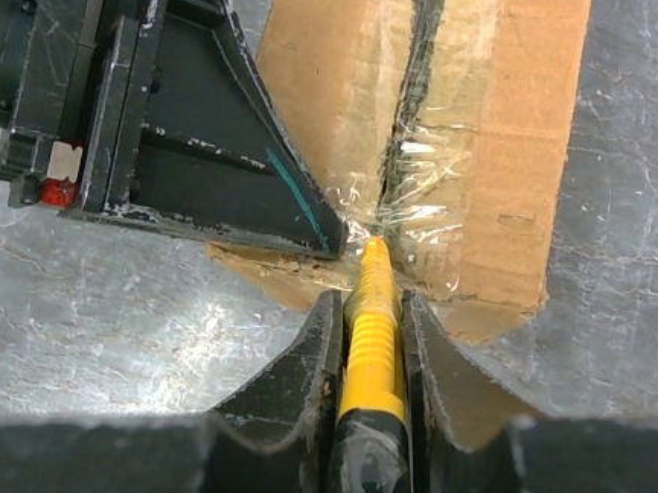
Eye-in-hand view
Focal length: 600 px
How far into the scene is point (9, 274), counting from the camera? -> Approximately 13.6 in.
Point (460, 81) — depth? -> Approximately 8.3 in.
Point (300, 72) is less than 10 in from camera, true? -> Yes
